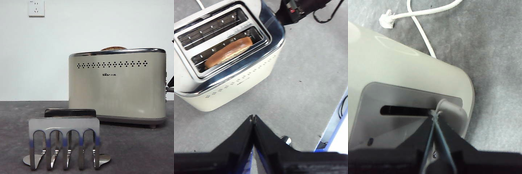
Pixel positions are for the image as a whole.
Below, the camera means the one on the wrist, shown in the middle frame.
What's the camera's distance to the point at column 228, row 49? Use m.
0.289

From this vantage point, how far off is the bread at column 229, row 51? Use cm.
28.8

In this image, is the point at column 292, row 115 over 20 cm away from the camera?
yes

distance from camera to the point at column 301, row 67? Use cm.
52.2

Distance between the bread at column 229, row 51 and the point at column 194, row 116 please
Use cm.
23.8

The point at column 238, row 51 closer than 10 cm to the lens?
no

